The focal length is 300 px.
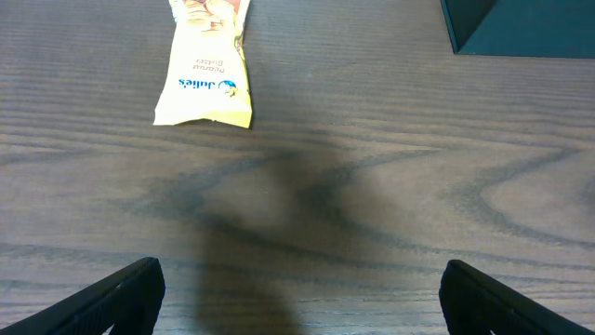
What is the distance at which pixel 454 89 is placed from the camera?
9.75 inches

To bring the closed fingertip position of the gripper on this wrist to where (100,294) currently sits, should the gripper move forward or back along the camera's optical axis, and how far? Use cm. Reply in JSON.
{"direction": "back", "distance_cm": 2.4}

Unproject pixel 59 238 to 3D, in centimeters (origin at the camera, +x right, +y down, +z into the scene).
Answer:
(-14.9, 4.4, 18.5)

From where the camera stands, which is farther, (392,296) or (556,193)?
(556,193)

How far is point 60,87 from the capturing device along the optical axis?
22.2 cm

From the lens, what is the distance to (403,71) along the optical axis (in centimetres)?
25.0

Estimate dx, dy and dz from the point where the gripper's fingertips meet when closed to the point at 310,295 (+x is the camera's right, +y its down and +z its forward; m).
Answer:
(0.007, 0.044, 0.090)

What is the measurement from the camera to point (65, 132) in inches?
8.25

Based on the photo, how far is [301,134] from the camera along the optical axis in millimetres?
223

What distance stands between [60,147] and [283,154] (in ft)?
0.502

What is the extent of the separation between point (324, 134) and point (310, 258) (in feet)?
0.292

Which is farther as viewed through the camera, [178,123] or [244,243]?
[178,123]

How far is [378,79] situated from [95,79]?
0.220m

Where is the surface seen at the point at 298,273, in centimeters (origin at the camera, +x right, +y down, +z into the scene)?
(-0.1, 6.6, 18.9)

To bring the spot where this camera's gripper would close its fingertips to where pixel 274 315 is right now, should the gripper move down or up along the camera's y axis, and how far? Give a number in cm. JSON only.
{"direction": "down", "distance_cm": 5.4}

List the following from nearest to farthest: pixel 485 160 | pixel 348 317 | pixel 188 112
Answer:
pixel 348 317 → pixel 188 112 → pixel 485 160

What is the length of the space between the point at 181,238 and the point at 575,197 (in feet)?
0.921

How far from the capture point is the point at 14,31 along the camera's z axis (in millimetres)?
236

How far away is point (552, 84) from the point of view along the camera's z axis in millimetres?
257

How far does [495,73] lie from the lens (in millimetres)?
257

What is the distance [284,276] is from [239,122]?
0.107 metres

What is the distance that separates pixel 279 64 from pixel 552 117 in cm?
22.8

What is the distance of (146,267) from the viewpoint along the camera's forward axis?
0.092 meters

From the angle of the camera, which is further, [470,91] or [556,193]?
[470,91]

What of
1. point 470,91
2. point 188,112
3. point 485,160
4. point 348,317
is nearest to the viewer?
point 348,317

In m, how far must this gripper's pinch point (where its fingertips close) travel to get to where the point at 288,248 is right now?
0.100

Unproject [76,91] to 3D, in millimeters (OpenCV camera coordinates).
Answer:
(-165, -57, 221)
